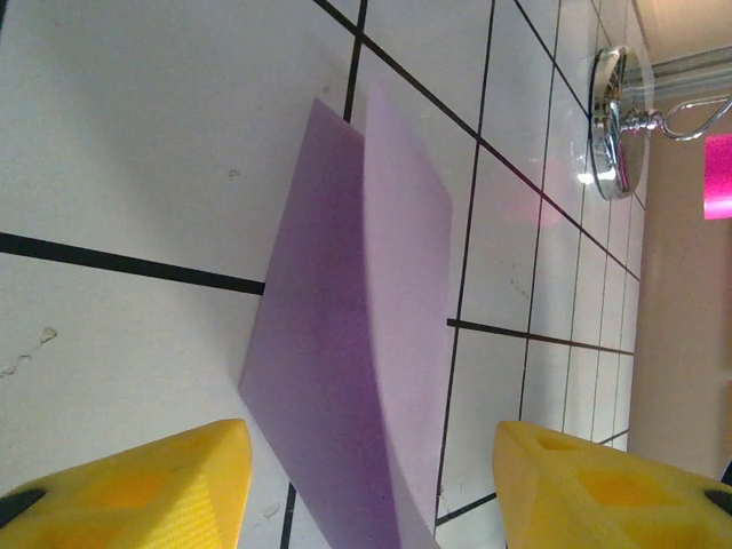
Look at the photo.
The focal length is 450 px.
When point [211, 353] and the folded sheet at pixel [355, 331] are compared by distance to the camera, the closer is point [211, 353].
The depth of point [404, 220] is 19.5 cm.
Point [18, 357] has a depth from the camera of 9.4 cm.
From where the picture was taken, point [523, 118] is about 28.9 cm away.
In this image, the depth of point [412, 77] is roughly 19.6 cm.
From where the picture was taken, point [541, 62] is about 31.1 cm away.
